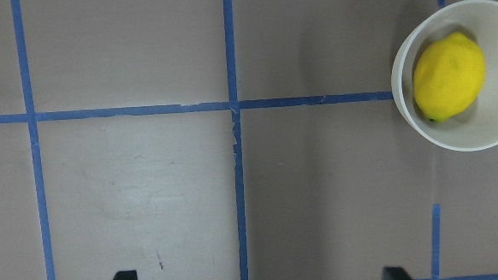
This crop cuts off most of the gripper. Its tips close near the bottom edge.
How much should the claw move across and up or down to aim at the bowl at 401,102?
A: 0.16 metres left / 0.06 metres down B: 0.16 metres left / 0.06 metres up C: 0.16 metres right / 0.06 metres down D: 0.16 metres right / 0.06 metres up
D
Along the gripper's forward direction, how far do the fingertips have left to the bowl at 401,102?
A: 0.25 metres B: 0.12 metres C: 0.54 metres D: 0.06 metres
A
